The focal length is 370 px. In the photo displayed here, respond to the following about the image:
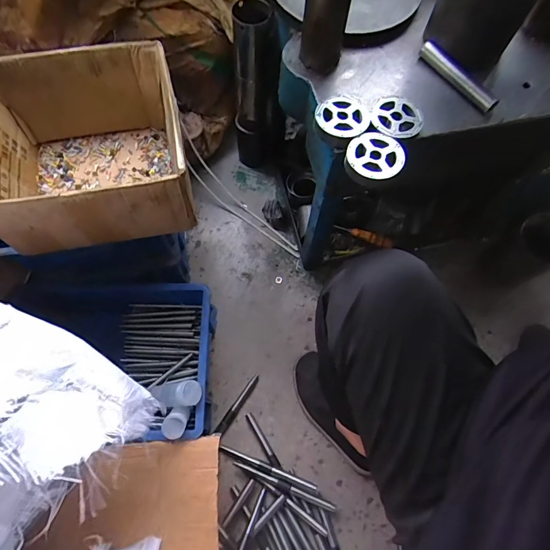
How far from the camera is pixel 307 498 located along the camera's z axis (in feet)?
2.46

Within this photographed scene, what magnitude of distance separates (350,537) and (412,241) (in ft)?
2.25

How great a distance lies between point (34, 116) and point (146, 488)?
2.240 ft

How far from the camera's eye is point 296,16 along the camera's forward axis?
2.019 ft

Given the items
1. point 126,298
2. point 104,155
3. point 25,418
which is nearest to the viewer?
point 25,418

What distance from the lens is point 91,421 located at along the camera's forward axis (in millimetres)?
500

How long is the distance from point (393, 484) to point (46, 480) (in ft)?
1.32

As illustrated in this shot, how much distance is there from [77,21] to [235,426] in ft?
3.15

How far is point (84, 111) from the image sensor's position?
2.237 feet

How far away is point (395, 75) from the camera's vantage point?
0.60 metres

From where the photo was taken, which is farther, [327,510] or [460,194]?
[460,194]

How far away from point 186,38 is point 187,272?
54.1cm

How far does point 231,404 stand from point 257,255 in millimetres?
375

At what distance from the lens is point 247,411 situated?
2.715 feet

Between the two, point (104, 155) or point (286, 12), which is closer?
point (286, 12)

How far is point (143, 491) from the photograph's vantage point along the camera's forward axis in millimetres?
634

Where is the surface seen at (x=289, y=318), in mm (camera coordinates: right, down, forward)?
(36, 105, 914)

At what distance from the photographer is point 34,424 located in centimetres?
46.5

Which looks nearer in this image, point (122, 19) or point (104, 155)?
point (104, 155)

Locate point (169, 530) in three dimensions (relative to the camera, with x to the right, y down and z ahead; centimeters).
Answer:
(-17.5, 42.3, 62.0)

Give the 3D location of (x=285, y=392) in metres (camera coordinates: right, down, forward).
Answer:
(0.023, 0.266, 0.844)

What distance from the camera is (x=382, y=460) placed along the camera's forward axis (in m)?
0.42

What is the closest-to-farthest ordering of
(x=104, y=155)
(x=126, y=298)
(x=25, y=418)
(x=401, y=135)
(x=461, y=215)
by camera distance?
(x=25, y=418)
(x=401, y=135)
(x=104, y=155)
(x=126, y=298)
(x=461, y=215)
